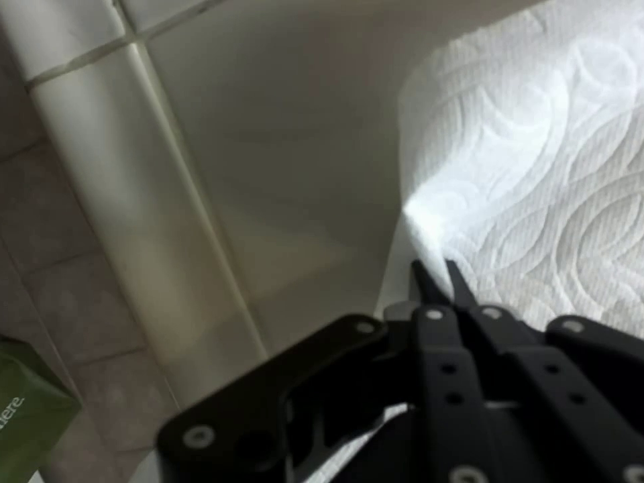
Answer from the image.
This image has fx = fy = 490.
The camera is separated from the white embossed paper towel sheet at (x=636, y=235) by 15 centimeters.
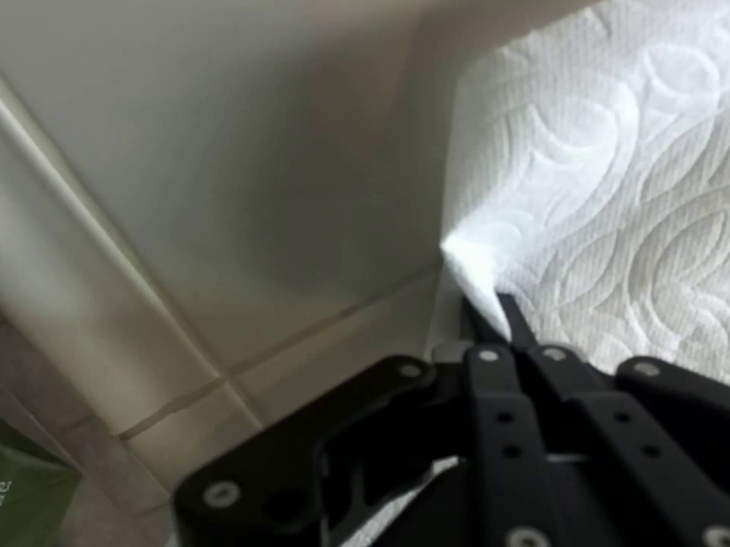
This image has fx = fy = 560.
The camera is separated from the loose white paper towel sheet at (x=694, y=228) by 15 centimeters.
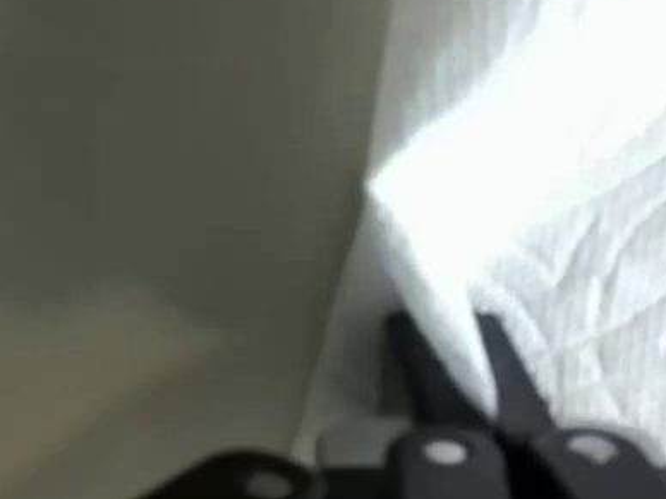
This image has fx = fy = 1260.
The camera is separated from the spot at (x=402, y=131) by 16 centimeters.
